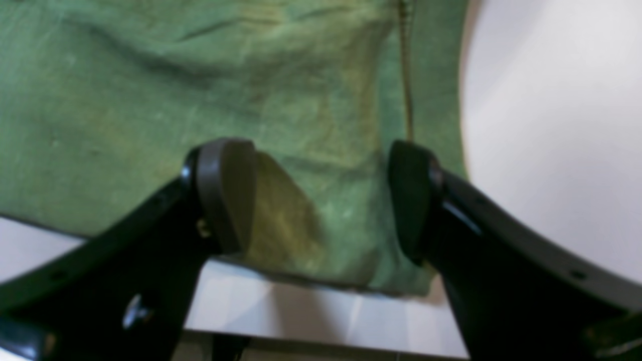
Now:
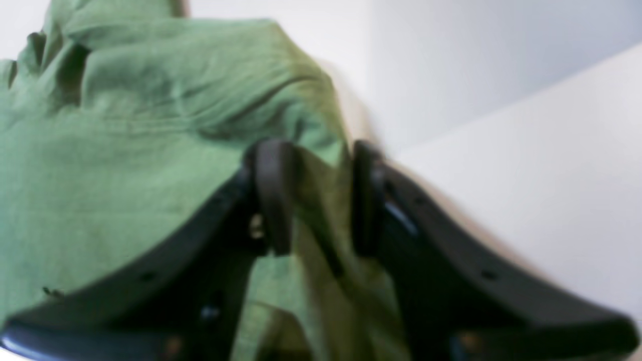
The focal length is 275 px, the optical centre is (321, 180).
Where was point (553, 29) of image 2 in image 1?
out of view
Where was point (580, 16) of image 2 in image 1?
out of view
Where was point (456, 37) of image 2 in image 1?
out of view
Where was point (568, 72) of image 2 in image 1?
out of view
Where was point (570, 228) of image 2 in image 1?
out of view
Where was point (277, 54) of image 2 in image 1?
out of view
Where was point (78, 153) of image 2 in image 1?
out of view
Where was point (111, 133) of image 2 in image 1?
out of view
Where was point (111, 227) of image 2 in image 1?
out of view
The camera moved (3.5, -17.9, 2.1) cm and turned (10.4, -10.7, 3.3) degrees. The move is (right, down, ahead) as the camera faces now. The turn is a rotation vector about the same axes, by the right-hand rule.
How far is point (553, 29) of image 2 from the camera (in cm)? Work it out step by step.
In image 1: out of view, so can't triangulate
Estimated depth ≈ 10.7 cm
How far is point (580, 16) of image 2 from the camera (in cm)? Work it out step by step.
In image 1: out of view, so can't triangulate
Estimated depth ≈ 10.6 cm
